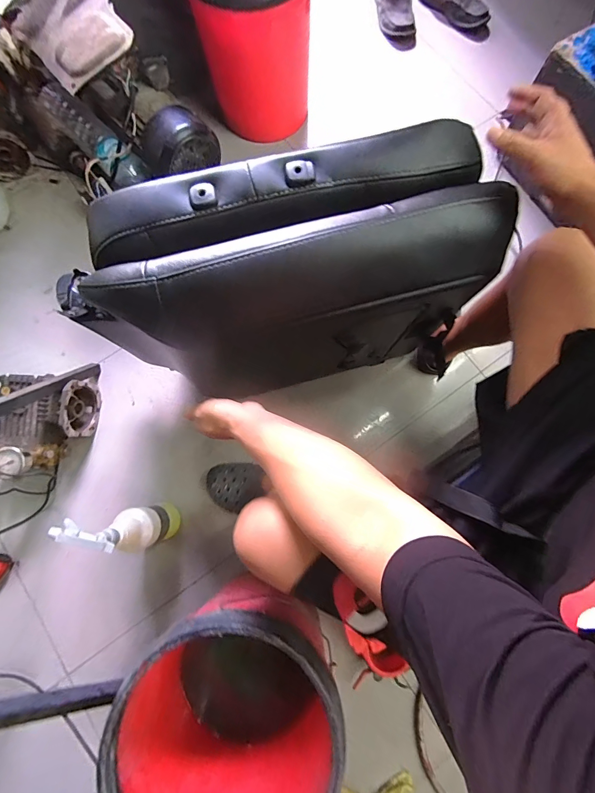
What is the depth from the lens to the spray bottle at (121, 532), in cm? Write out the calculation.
Edges: (51, 538), (180, 517)
Actual size across the view ~ 26.7 cm
Apparent size = sqrt((180 - 51)**2 + (538 - 517)**2) = 131 px
Focal length ~ 360 px
Depth = focal length * actual size / apparent size = 360 * 26.7 / 131 = 73.4 cm
